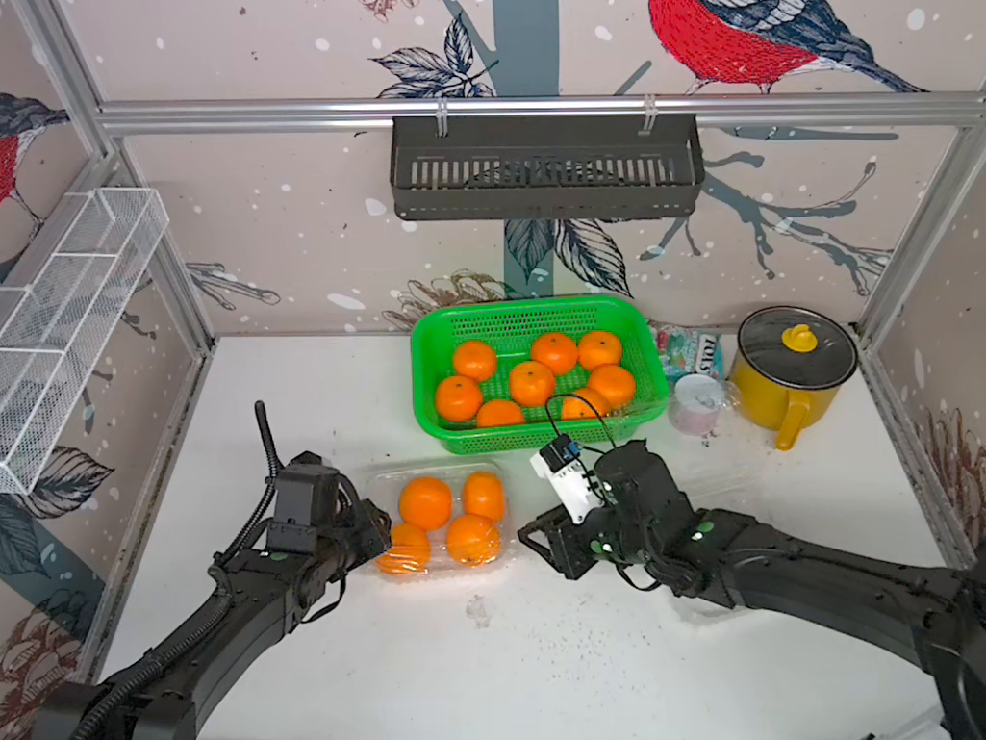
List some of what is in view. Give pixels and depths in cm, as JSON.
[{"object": "yellow pot with lid", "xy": [791, 361], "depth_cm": 102.6}, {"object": "black wire shelf basket", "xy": [451, 167], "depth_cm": 107.8}, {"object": "green snack packet", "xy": [688, 349], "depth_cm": 116.0}]
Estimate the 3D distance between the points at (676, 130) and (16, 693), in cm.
107.2
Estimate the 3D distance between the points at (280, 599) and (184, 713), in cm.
16.6
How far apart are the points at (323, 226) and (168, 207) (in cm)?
23.5
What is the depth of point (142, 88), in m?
0.933
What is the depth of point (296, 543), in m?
0.692
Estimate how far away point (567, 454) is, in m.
0.755
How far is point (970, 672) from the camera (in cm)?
43.7
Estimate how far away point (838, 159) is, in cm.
102.4
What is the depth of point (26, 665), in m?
0.826
